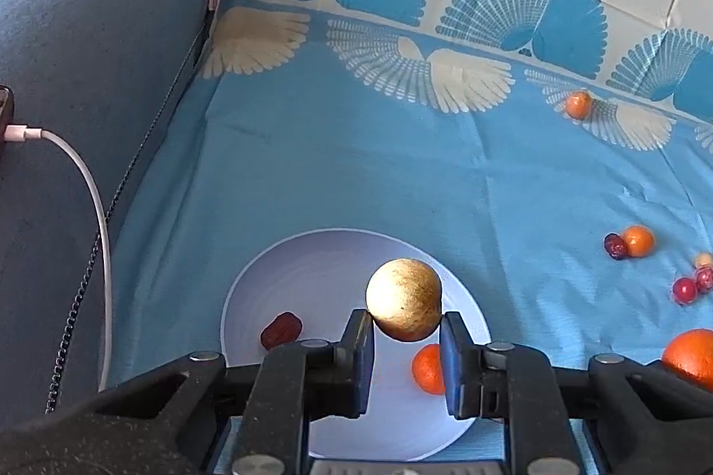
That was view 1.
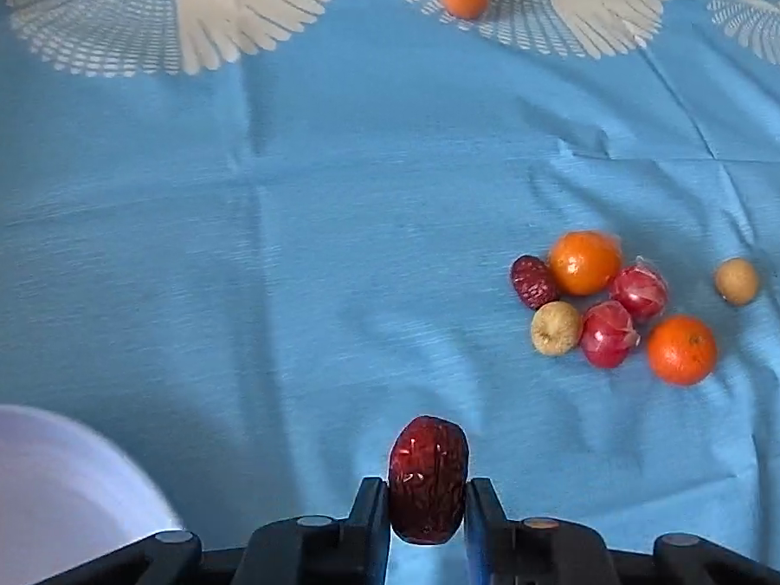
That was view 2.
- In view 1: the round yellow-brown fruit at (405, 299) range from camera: 5.7 in
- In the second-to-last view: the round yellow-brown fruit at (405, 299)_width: 0.9 in
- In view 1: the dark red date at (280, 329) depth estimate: 13.4 in
